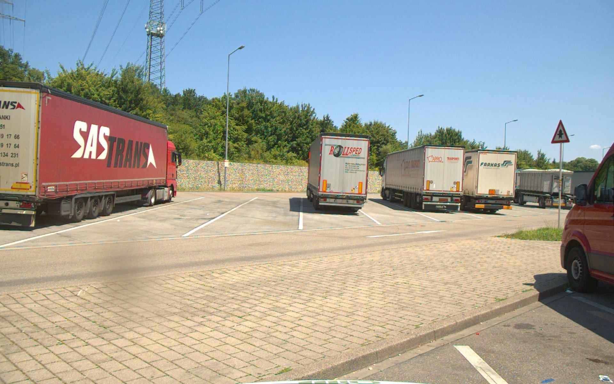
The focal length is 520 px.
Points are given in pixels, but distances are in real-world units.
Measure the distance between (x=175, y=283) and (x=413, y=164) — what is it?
95.4ft

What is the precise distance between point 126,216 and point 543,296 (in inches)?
663

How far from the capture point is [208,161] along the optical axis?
4764 centimetres

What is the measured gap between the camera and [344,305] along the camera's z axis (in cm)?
634

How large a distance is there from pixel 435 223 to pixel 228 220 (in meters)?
9.28

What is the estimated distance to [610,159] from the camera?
295 inches

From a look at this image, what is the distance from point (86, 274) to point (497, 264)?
7.35 m

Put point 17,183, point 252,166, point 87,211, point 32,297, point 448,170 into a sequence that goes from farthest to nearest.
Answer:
point 252,166
point 448,170
point 87,211
point 17,183
point 32,297

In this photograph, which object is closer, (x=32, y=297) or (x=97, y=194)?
(x=32, y=297)

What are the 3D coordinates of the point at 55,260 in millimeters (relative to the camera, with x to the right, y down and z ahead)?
(-5027, 1336, 10132)

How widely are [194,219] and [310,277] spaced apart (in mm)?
13645

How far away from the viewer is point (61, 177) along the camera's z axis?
1593cm

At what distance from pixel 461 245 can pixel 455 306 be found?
6.61 metres

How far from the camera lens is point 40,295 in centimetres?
627

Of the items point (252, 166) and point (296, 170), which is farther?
point (296, 170)

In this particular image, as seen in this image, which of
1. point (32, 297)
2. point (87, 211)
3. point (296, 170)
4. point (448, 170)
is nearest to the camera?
point (32, 297)

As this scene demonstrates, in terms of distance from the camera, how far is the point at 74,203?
1697cm

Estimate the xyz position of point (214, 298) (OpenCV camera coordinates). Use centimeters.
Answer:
(-123, 132, 651)

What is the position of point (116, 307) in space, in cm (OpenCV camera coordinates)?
(-219, 127, 579)

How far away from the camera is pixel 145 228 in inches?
665

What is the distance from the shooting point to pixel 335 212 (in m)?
27.6

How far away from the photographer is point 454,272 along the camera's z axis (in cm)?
893

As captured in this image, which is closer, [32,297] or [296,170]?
[32,297]
